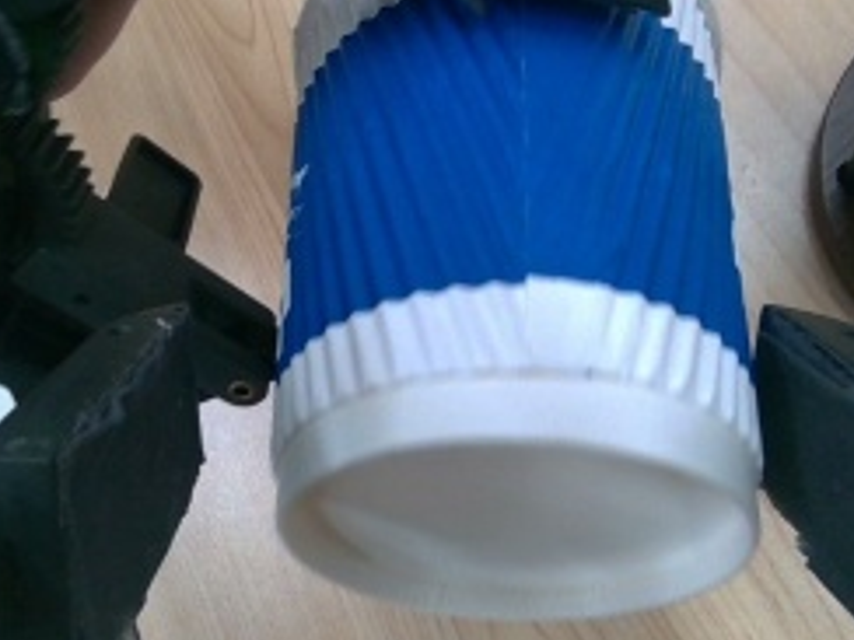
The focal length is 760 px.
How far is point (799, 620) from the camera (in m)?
0.169
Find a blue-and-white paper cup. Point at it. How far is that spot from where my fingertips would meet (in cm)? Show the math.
Where the fingertips would meet: pixel (464, 361), depth ≈ 11.2 cm
Blue-and-white paper cup: pixel (516, 445), depth ≈ 7.2 cm
Ahead = object depth - fingertip depth = 7.2 - 11.2 = -4.0 cm
Right of the fingertips ≈ 0.2 cm
Down from the fingertips ≈ 0.5 cm
Distance = √(ahead² + right² + down²) = √((-4.0)² + 0.2² + 0.5²) = 4.0 cm
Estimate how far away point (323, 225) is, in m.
0.093
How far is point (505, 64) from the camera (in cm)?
9.1
